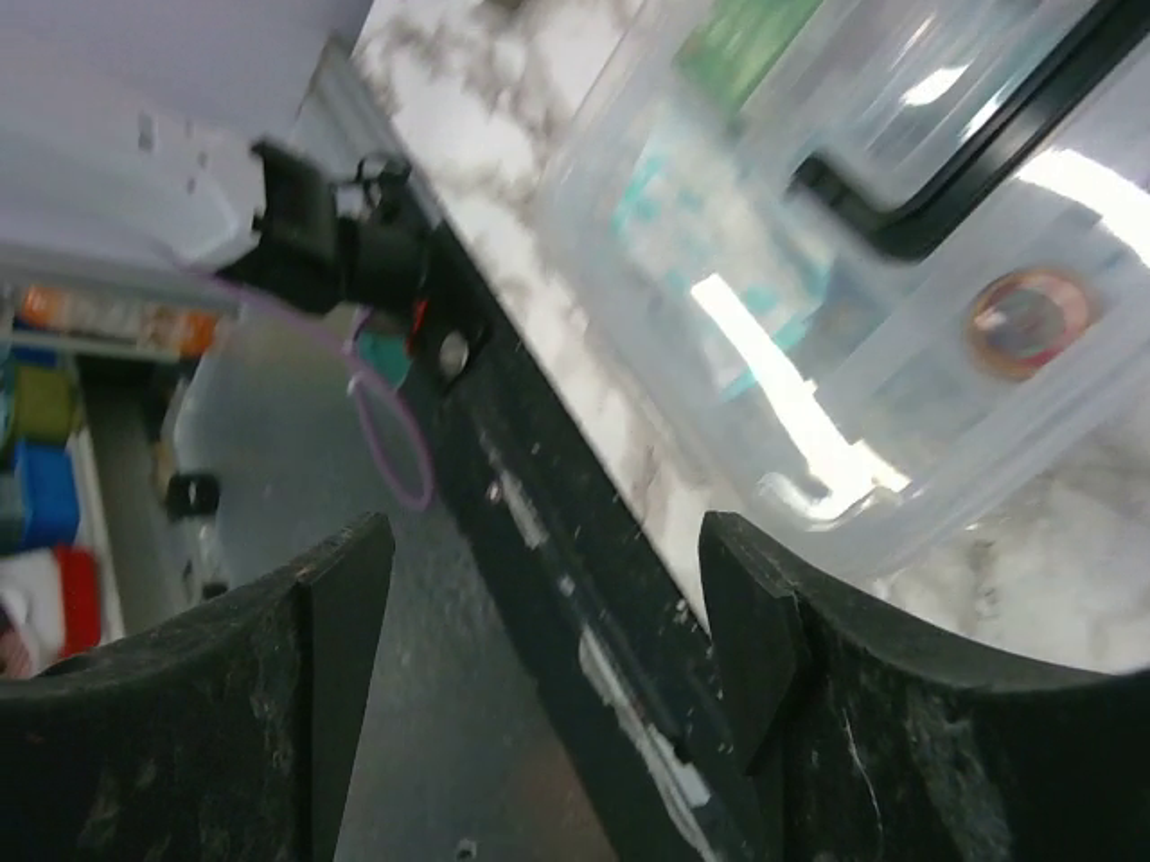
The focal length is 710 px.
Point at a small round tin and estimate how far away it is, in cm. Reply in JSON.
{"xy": [1032, 313], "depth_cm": 14.4}
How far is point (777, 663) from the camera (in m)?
0.10
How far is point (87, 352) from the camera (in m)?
2.25
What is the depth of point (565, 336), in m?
0.42
